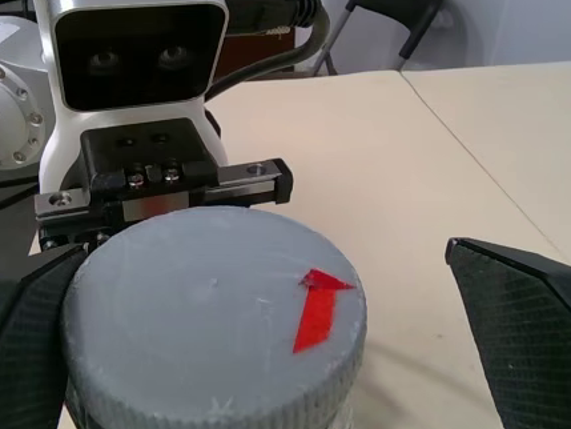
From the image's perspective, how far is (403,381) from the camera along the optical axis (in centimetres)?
30.9

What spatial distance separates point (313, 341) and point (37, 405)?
0.129ft

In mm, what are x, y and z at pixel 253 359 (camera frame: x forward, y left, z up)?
(71, 4, -19)

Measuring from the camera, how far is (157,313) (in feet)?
0.251

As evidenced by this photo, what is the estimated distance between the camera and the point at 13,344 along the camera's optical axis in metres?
0.064

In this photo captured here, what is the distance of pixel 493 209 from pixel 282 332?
0.414m

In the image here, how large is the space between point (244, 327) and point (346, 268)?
20 millimetres

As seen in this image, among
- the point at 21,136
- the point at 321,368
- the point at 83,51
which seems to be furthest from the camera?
the point at 21,136

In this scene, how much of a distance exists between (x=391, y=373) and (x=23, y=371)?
276 millimetres

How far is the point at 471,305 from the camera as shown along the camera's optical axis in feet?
0.321

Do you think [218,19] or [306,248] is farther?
[218,19]

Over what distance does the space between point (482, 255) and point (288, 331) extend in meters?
0.040

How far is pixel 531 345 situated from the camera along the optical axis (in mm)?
80

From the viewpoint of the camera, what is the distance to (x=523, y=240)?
0.418 m

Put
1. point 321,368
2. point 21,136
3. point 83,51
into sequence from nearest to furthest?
1. point 321,368
2. point 83,51
3. point 21,136

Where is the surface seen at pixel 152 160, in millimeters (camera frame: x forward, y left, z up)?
(150, 39, 16)

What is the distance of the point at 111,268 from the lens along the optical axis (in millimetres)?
84

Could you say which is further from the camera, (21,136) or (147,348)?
(21,136)

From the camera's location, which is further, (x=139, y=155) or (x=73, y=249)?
(x=139, y=155)

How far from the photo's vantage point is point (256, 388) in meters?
0.067

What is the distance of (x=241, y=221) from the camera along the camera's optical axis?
0.300ft

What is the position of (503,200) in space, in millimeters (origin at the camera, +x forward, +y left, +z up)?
(462, -183, 12)

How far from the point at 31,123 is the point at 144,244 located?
15.8 cm
